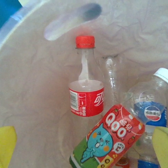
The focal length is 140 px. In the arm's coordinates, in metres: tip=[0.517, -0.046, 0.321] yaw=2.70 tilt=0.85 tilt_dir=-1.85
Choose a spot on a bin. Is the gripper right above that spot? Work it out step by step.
Bin: at (20, 91)
Going straight down, the gripper lands at: (97, 135)
Gap right in the image ≈ -0.096 m
Gap up in the image ≈ 0.054 m
Image right, in the arm's axes = (cos(yaw), sin(yaw)) = (cos(2.70), sin(2.70)) = (-0.904, 0.427)
Image up, in the arm's axes = (-sin(yaw), cos(yaw)) = (-0.427, -0.904)
Move = gap right · image right + gap up · image up = -0.096 · (-0.904, 0.427) + 0.054 · (-0.427, -0.904) = (0.064, -0.090) m
New position = tip + move = (0.517, -0.046) + (0.064, -0.090) = (0.581, -0.136) m
Distance to move = √(0.064² + (-0.090)²) = 0.110 m
Lined up (within 0.02 m)? 0.110 ≥ 0.02, so no
